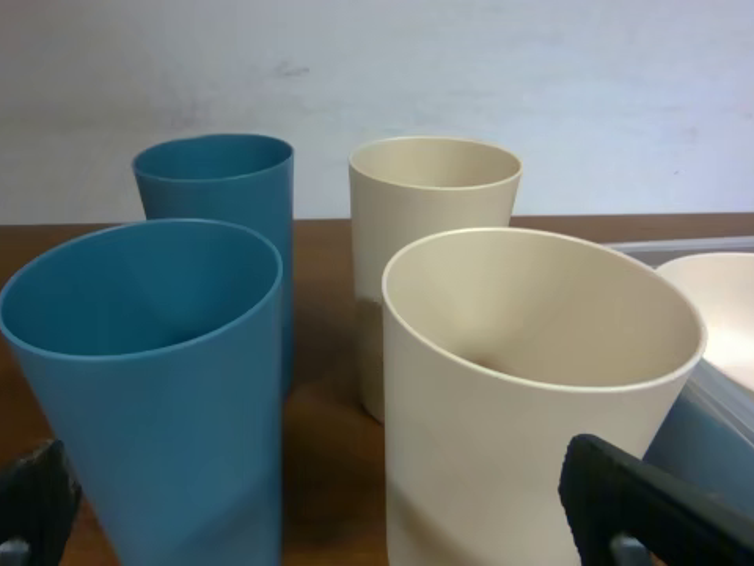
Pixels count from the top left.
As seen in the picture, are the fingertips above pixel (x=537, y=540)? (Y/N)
Y
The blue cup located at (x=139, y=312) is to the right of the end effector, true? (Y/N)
N
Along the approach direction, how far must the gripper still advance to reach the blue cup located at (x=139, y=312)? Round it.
About 11 centimetres
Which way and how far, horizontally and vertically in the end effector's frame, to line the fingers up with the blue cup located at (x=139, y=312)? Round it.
Left 7 centimetres, then down 3 centimetres
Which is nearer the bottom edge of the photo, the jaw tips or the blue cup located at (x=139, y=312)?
The jaw tips
